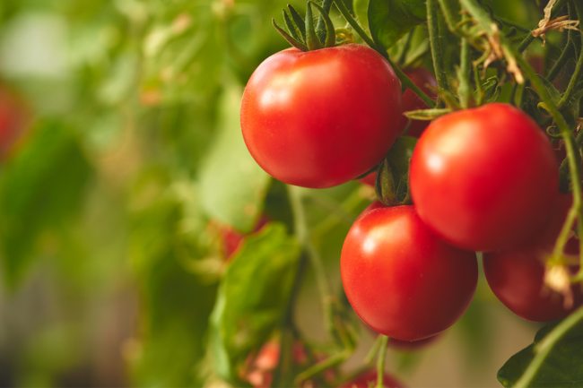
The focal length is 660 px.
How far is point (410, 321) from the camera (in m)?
0.25
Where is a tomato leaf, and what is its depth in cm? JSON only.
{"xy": [231, 172], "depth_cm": 41.7}
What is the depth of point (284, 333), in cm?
42.3
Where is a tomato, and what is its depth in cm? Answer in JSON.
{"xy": [321, 114], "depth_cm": 24.3}
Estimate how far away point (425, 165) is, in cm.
22.7
